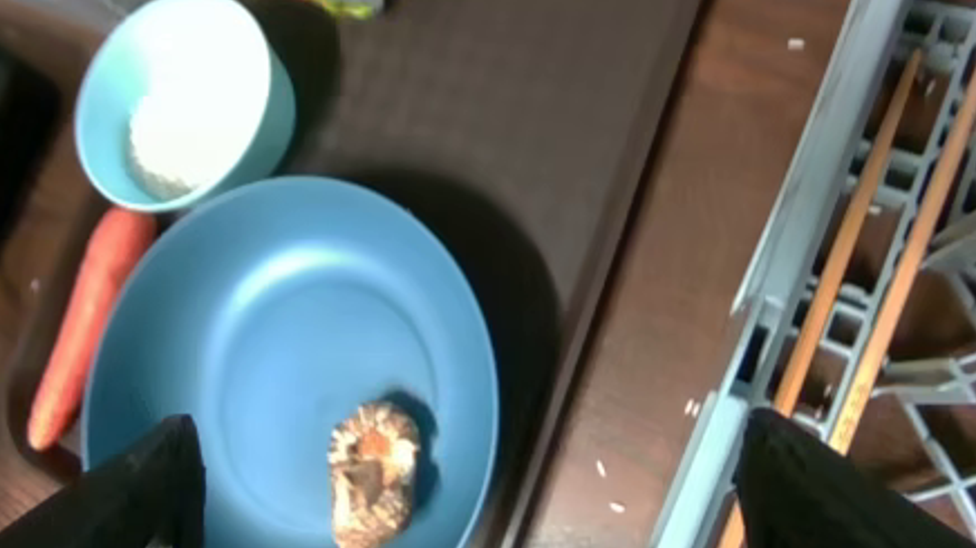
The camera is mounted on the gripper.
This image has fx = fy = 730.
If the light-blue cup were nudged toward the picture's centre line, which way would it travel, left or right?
right
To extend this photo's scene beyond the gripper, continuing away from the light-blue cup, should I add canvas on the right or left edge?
right
